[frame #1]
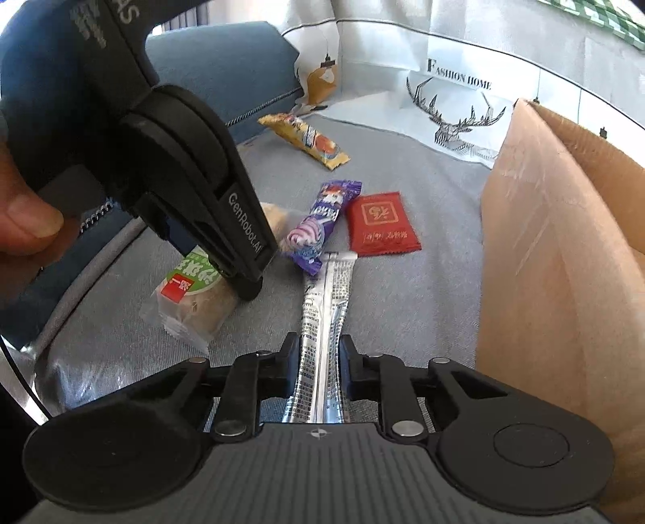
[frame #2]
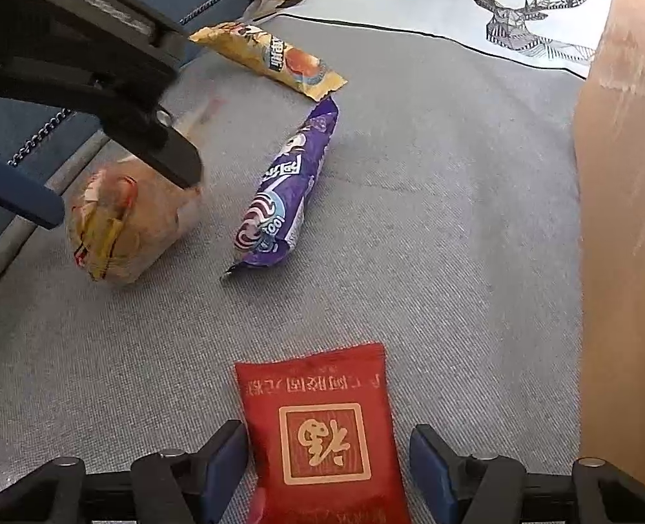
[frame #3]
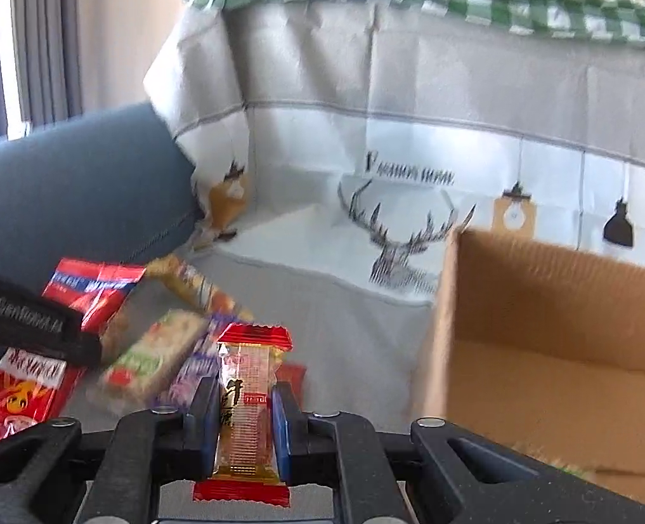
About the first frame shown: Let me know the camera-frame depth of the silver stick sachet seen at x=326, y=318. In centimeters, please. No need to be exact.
16 cm
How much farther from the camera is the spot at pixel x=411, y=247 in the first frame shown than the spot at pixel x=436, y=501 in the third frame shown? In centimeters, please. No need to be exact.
16 cm
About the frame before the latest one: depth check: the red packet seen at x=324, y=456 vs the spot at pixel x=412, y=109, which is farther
the spot at pixel x=412, y=109
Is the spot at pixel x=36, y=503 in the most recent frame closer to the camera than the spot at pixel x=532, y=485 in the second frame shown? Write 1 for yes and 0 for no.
1
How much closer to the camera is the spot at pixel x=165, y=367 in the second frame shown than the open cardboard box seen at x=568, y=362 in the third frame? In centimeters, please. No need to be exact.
21 cm
